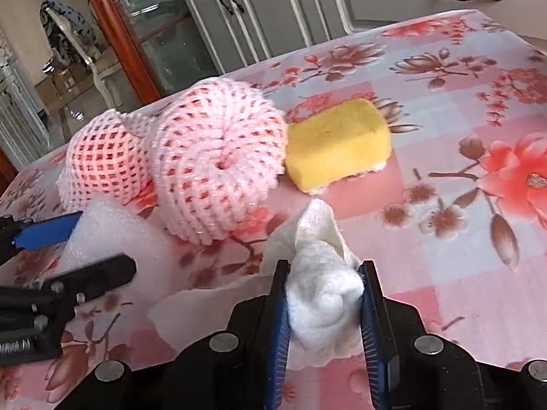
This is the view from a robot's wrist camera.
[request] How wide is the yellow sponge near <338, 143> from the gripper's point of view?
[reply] 6.8cm.
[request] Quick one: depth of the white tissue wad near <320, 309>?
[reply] 10.2cm.
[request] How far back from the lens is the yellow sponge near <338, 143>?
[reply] 22.2cm.
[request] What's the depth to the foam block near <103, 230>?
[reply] 20.4cm.
